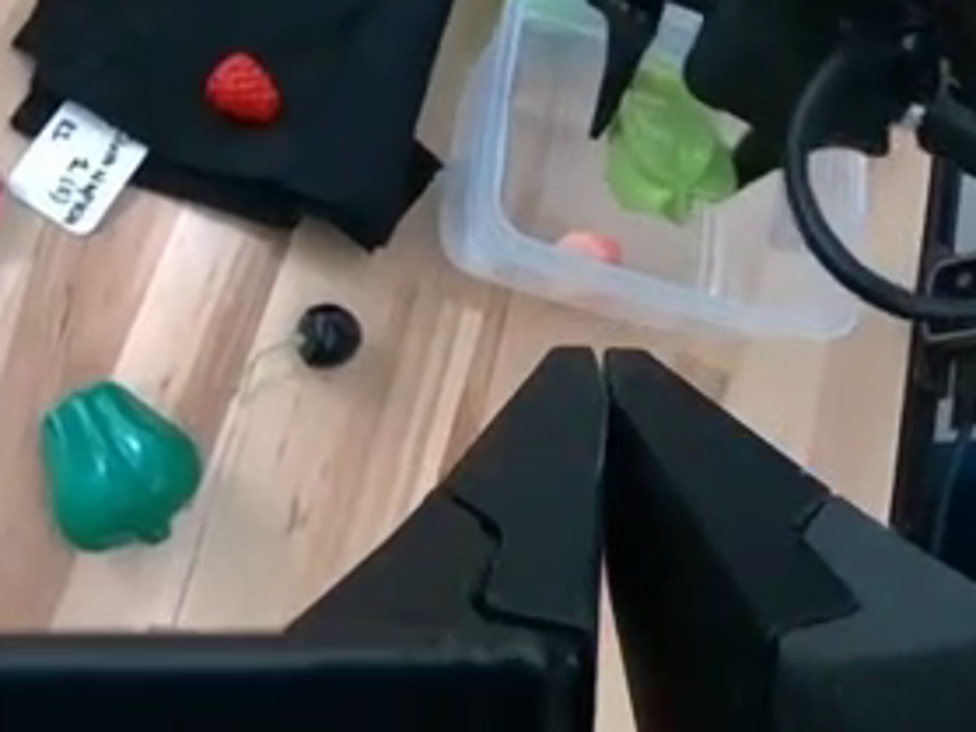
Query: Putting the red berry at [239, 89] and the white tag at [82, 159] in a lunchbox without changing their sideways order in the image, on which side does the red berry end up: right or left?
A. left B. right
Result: B
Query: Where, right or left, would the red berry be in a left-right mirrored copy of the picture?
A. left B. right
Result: B
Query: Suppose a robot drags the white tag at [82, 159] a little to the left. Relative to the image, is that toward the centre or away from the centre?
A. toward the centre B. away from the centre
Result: B
